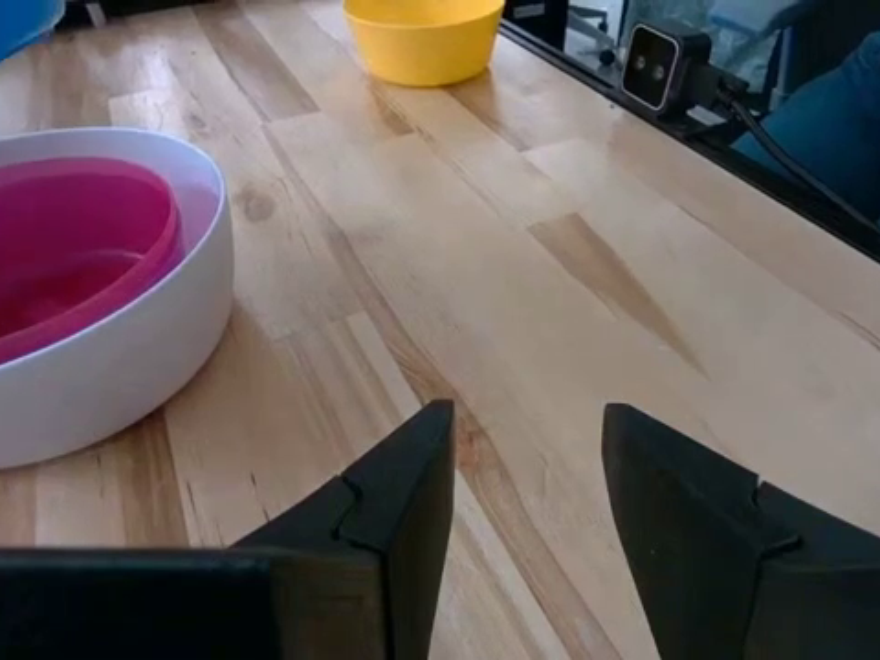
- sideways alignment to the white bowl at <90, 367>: 0.135 meters left
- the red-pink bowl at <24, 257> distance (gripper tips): 0.270 meters
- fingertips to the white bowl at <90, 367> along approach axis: 0.077 meters
